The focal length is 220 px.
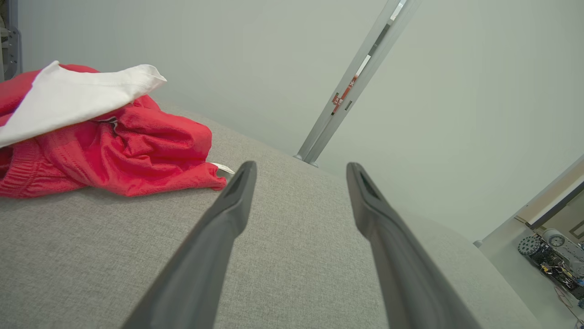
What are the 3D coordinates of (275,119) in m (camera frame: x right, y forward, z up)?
(-0.056, 0.777, 0.128)

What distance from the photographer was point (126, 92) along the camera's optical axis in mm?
236

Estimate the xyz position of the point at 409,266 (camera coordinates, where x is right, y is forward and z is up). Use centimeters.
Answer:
(3.3, 6.1, -3.1)

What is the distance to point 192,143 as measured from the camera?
27.8 centimetres

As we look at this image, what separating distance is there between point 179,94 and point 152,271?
26.41 inches

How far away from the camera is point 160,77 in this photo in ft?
0.866

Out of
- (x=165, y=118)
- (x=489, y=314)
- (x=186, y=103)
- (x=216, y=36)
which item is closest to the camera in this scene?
(x=165, y=118)

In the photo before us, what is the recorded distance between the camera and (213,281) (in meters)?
0.063

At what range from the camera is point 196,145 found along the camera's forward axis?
0.943 feet

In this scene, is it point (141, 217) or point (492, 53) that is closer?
point (141, 217)

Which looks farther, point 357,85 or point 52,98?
point 357,85

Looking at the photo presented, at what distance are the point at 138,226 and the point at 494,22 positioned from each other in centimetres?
97.5

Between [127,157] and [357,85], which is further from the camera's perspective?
[357,85]

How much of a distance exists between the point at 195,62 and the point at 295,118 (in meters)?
0.362

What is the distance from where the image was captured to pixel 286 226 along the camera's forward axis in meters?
0.310

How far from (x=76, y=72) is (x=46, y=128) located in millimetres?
91

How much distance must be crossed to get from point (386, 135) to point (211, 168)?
682mm

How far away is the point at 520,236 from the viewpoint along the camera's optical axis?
7.856 feet

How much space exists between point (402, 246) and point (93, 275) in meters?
0.236

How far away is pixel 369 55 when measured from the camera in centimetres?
68.3

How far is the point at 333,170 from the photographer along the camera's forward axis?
2.860 feet

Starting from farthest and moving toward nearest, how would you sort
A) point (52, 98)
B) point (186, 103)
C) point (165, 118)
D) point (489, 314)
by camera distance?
point (186, 103)
point (489, 314)
point (165, 118)
point (52, 98)

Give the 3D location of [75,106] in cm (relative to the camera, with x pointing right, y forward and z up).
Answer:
(-20.6, 20.3, 4.8)
